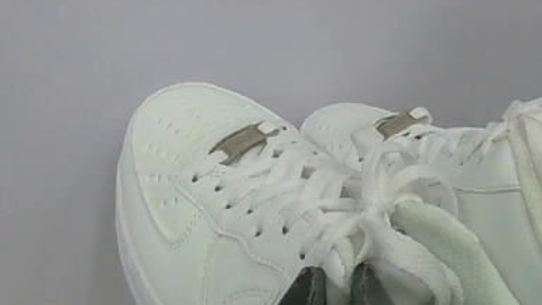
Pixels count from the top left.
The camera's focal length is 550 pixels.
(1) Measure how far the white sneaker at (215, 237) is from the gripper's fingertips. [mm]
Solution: Roughly 71 millimeters.
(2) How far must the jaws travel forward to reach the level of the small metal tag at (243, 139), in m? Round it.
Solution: About 0.09 meters.
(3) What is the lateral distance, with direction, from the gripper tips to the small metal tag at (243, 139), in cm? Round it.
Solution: Looks like 4 centimeters to the left.
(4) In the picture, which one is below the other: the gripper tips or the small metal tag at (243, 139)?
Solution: The gripper tips appear below the small metal tag at (243, 139) in the picture.
